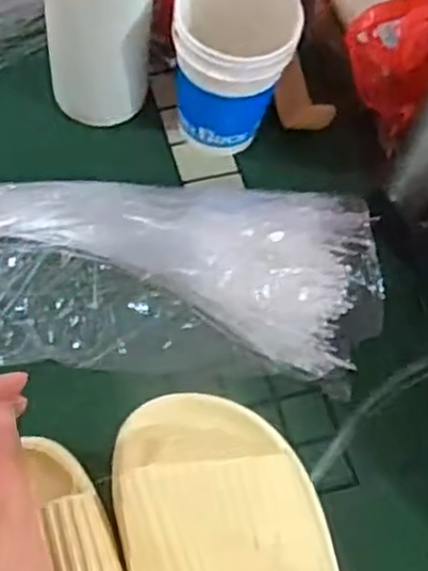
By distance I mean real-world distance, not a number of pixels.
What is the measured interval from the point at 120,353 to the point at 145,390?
26 mm

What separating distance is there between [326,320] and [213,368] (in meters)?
0.07

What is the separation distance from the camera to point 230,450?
0.40 meters

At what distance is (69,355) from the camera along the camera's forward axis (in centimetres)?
42.8

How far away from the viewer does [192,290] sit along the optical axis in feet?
1.45

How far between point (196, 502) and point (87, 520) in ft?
0.17

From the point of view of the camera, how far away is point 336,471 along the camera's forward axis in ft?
1.40

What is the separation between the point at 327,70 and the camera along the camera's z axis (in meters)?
0.55

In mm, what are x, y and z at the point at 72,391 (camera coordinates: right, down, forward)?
(-80, 60, 424)

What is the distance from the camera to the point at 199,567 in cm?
32.8

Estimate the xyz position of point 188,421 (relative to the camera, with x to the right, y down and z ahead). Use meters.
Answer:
(-0.014, 0.074, 0.411)

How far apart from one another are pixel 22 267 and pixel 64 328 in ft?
0.14

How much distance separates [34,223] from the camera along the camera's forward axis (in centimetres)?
45.0

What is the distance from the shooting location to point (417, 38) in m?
0.43

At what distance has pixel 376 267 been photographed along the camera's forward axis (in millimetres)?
426

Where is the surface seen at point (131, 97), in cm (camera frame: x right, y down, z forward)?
(-5.4, -12.1, 49.5)

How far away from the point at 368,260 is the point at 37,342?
19.1cm
